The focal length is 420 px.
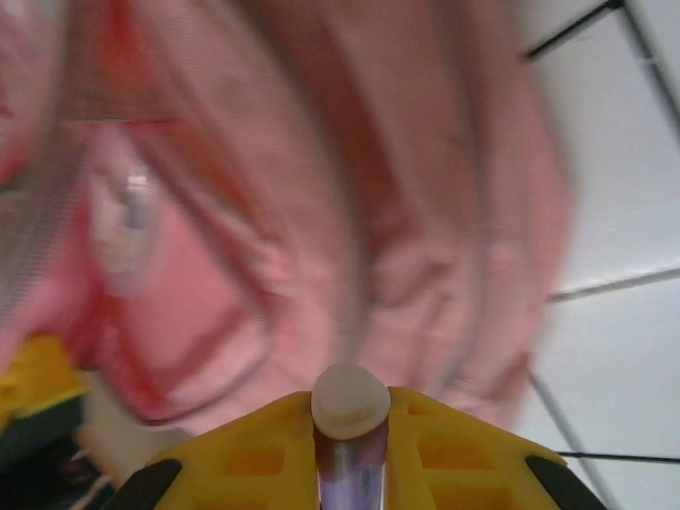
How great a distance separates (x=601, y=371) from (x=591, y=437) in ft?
0.15

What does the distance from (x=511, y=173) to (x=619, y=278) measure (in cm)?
6.4

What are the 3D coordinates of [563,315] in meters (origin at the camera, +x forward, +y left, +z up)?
(0.199, -0.107, -0.026)

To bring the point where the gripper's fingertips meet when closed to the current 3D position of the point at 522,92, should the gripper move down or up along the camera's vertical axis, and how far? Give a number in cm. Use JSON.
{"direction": "up", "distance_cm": 9.9}

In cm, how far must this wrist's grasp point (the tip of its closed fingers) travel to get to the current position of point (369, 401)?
1.8

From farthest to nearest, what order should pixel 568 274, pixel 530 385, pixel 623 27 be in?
pixel 530 385
pixel 568 274
pixel 623 27

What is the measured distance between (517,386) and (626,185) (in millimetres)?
122

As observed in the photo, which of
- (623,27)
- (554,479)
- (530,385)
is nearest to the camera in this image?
(554,479)

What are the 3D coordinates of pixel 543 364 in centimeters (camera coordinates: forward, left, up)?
(21.9, -10.7, -5.5)

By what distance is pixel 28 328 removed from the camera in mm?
220

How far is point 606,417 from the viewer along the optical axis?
0.693 ft

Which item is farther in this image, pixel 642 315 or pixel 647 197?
pixel 642 315

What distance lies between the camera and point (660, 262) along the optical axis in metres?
0.16

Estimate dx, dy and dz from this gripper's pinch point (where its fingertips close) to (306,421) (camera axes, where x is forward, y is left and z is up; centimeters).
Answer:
(-1.8, 0.8, 0.5)

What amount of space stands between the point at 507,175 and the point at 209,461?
0.16 m

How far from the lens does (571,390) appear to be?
0.22 metres

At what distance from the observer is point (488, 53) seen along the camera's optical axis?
0.515 ft

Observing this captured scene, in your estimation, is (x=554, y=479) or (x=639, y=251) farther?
(x=639, y=251)

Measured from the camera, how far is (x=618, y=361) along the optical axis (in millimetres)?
194

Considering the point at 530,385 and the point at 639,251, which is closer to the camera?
the point at 639,251

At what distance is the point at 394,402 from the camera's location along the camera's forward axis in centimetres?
8.2

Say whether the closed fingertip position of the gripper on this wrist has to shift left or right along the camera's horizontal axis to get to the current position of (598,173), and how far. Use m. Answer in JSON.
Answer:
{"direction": "right", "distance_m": 0.098}

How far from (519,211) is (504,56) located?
6.3 cm

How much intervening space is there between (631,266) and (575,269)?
0.02 metres

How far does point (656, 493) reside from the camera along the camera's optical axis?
0.22 meters

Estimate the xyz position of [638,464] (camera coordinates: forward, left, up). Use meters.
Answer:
(0.214, -0.153, -0.106)

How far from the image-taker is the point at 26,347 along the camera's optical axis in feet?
0.72
